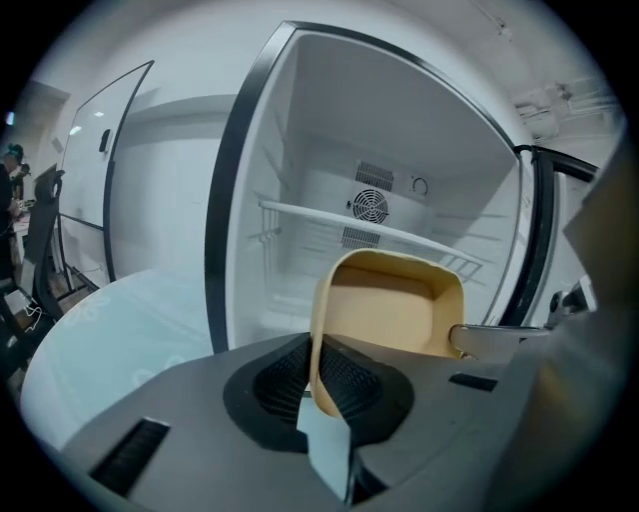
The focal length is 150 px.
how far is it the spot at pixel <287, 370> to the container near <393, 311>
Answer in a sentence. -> The spot at pixel <287, 370> and the container near <393, 311> are 0.12 meters apart.
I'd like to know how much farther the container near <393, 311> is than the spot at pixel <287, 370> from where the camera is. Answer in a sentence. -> From the viewpoint, the container near <393, 311> is farther than the spot at pixel <287, 370> by approximately 0.07 meters.
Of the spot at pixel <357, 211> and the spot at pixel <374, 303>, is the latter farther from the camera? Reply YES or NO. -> NO
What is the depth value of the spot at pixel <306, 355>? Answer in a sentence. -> The estimated depth of the spot at pixel <306, 355> from the camera is 0.10 meters.
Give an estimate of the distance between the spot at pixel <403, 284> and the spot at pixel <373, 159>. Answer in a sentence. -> The vector from the spot at pixel <403, 284> to the spot at pixel <373, 159> has a length of 0.26 meters.
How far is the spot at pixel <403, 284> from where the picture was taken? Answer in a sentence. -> From the look of it, the spot at pixel <403, 284> is 0.15 meters from the camera.
